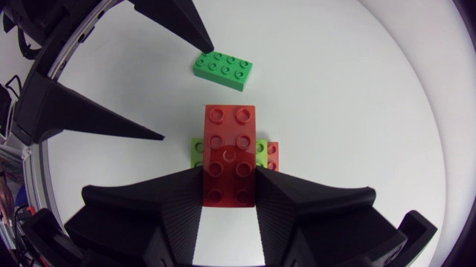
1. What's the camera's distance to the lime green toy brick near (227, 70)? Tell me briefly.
Close to 18.1 cm.
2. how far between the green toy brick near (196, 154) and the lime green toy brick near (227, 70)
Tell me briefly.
Around 10.0 cm.
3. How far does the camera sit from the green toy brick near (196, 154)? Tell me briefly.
13.2 cm from the camera.
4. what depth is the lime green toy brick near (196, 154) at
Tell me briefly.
13.2 cm or so.
